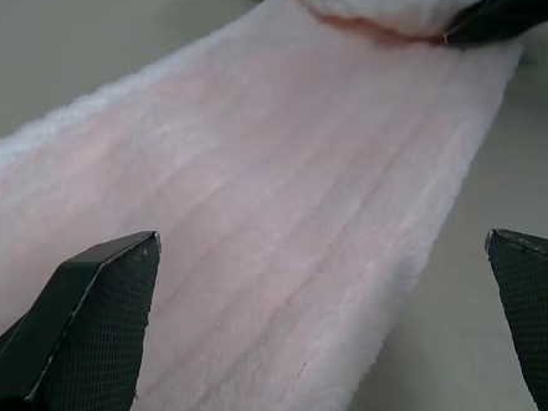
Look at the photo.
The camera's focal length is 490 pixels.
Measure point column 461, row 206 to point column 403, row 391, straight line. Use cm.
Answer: 6.9 cm.
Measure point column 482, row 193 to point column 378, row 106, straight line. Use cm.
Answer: 5.2 cm.
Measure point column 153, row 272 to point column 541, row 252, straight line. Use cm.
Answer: 7.3 cm.
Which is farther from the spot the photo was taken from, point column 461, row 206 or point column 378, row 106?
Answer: Point column 378, row 106.
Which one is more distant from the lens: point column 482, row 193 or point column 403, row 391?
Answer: Point column 482, row 193.
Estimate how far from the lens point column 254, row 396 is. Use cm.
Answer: 11.5 cm.
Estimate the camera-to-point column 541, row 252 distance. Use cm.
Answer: 8.3 cm.
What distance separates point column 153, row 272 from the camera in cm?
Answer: 10.1 cm.
